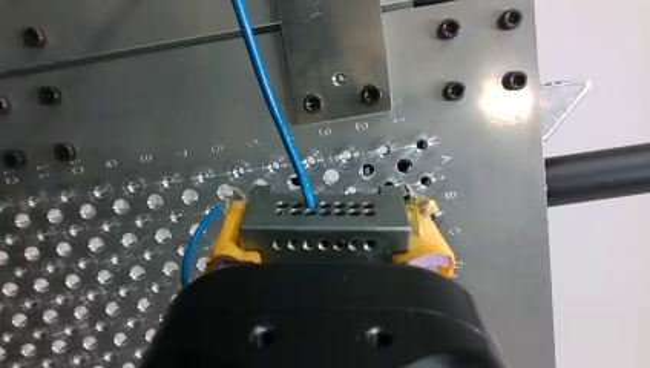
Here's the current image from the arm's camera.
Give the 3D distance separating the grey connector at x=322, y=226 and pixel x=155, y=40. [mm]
176 millimetres

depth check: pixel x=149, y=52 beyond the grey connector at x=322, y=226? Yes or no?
Yes

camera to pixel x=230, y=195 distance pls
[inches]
10.1 inches

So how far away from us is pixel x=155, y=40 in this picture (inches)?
9.6 inches

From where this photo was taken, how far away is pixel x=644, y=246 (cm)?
28.5 centimetres

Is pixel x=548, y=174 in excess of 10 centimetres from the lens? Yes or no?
Yes

